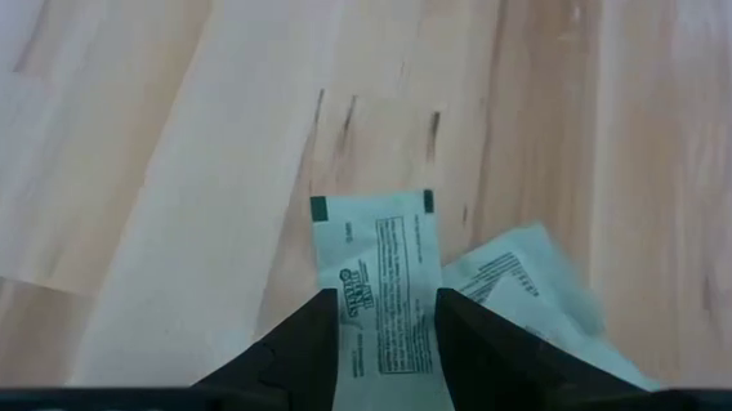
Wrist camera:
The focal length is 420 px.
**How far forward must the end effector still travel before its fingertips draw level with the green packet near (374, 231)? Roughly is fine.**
The forward distance from the fingertips along the gripper's pointing direction to the green packet near (374, 231) is 1 cm.

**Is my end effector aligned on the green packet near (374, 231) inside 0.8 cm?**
no

